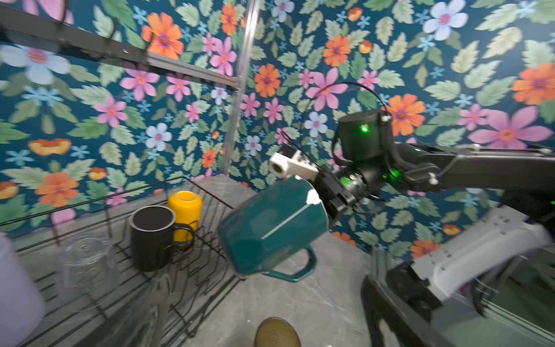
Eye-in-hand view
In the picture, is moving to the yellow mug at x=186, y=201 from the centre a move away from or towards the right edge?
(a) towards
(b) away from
(b) away from
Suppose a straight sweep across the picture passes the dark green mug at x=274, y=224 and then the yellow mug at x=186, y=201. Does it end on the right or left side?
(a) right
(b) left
(b) left
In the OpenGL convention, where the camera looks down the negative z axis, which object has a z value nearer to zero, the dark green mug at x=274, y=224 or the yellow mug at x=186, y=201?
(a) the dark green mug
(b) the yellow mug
(a) the dark green mug
